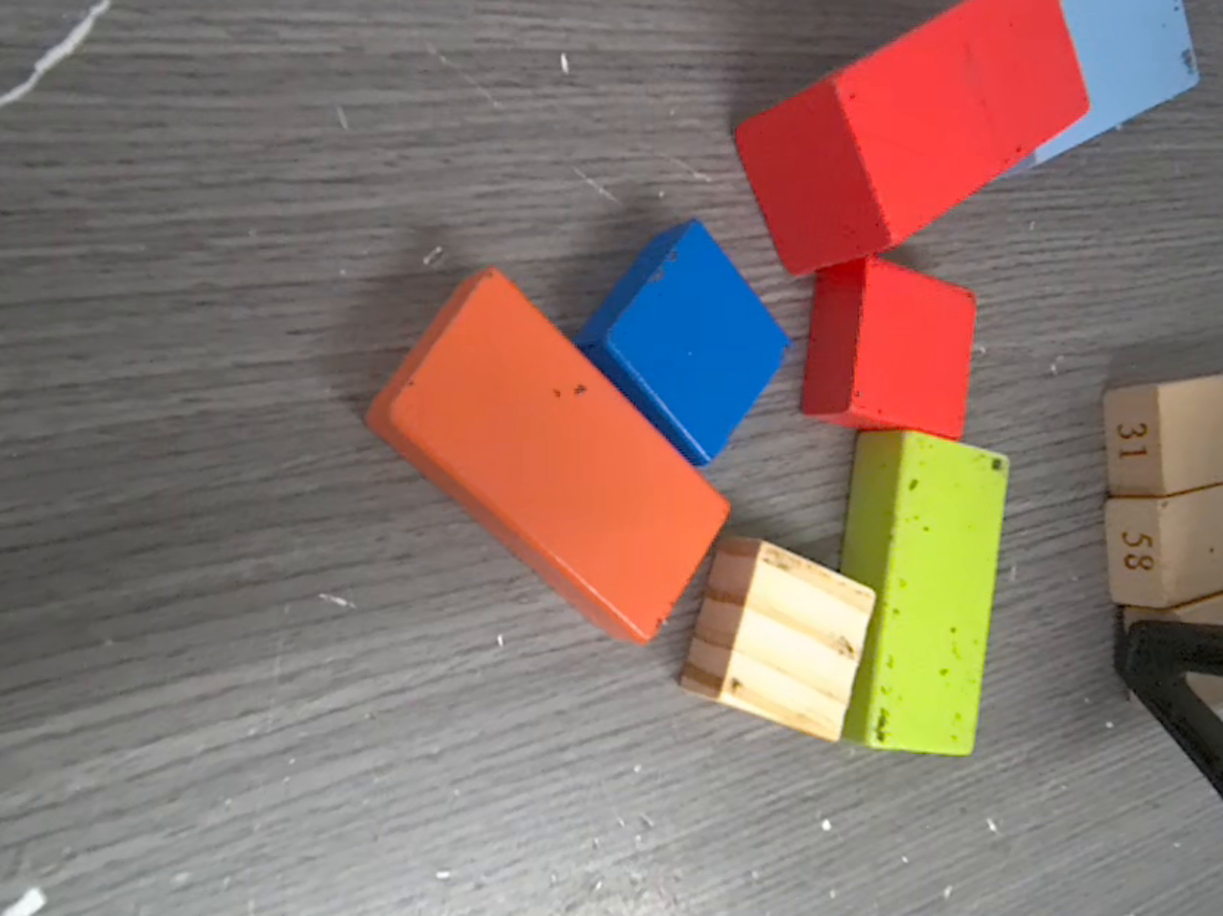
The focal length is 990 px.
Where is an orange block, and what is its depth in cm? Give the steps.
Position in the image: (498, 411)
Opposite edges: (422, 337), (691, 576)
Size in the image = sqrt((691 - 422)^2 + (576 - 337)^2) = 360 px
Physical size: about 6.1 cm
Distance = focal length * physical size / size in the image = 990 * 6.1 / 360 = 16.8 cm
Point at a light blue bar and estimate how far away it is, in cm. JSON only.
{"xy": [1126, 19], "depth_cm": 21.9}
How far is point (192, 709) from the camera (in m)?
0.15
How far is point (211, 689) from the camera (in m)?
0.15
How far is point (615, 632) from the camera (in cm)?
17.9
